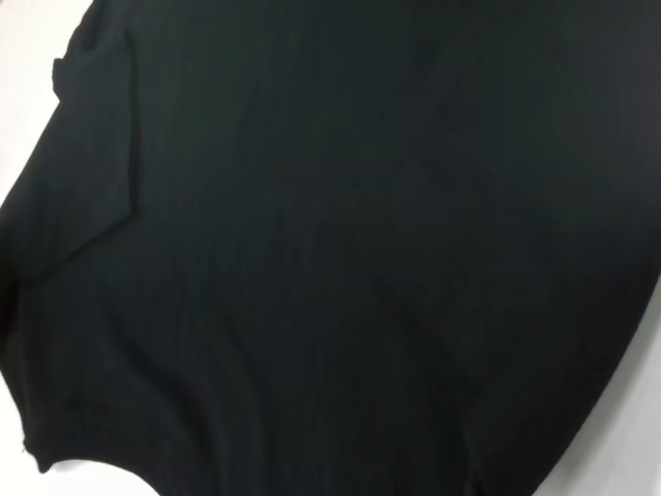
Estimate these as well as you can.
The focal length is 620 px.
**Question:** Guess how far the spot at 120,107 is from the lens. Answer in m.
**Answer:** 0.464

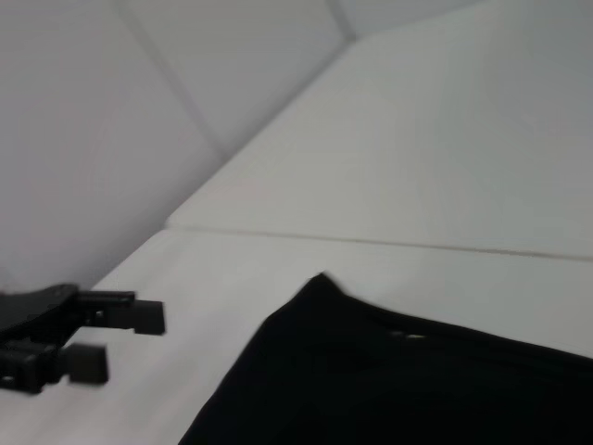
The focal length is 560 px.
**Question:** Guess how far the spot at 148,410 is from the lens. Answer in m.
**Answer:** 0.496

